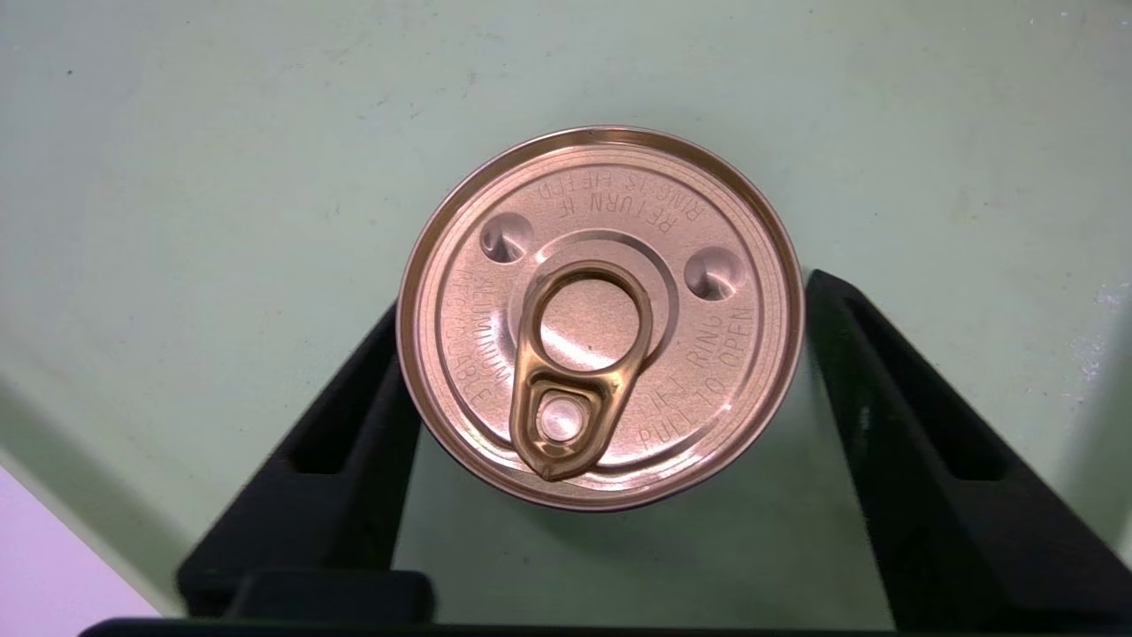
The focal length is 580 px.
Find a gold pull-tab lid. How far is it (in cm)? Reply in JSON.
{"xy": [560, 458], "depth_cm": 7.9}
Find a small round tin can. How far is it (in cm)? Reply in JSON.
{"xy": [599, 312], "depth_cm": 8.5}
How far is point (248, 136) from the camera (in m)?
0.148
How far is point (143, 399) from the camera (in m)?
0.132
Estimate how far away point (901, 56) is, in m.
0.128
